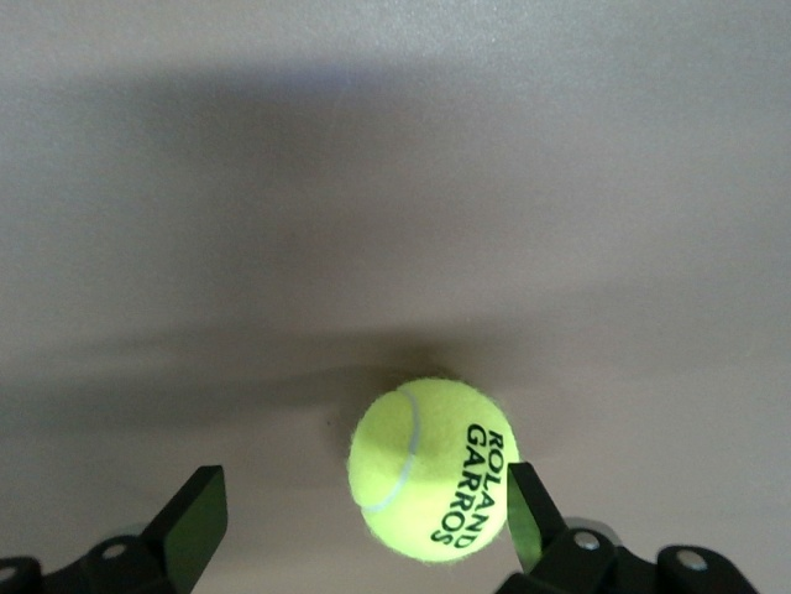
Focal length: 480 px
Q: Which side would I find the tennis ball on relative to my fingers, left or right? Tell me briefly.
A: right
